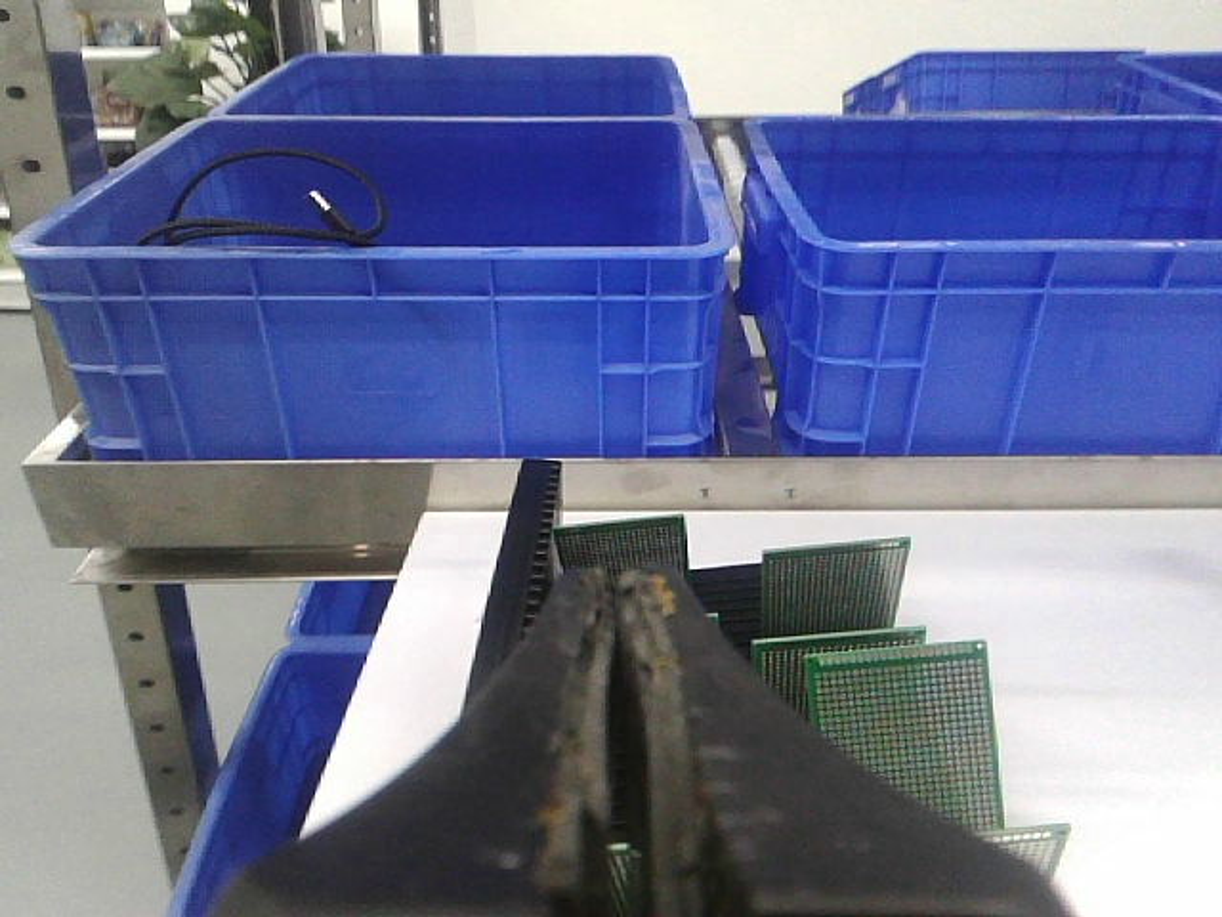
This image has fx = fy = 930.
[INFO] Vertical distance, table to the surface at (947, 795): 6 centimeters.
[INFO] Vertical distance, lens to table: 30 centimeters.
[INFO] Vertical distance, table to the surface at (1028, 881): 25 centimeters.
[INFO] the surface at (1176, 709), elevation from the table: 0 centimeters.
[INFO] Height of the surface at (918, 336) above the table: 12 centimeters.
